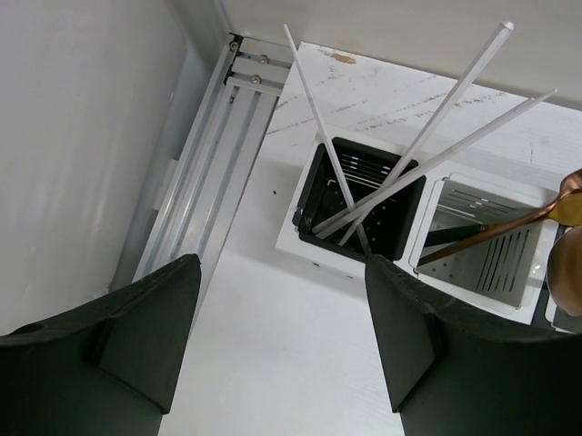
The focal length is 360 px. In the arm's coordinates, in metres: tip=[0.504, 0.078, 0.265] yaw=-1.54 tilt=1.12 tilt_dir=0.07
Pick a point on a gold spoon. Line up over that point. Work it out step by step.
Gold spoon: at (565, 261)
Spot straight below the gripper: (307, 289)
Gap right in the image ≈ 0.146 m
Gap up in the image ≈ 0.004 m
Image right, in the arm's axes = (cos(yaw), sin(yaw)) = (cos(-1.54), sin(-1.54)) = (0.031, -1.000)
Image up, in the arm's axes = (-sin(yaw), cos(yaw)) = (1.000, 0.031)
Move = gap right × image right + gap up × image up = 0.146 × (0.031, -1.000) + 0.004 × (1.000, 0.031) = (0.009, -0.146) m
New position = tip + move = (0.504, 0.078) + (0.009, -0.146) = (0.513, -0.068) m
Distance to move = √(0.009² + (-0.146)²) = 0.146 m
Already lined up (within 0.02 m)? 0.146 ≥ 0.02, so no
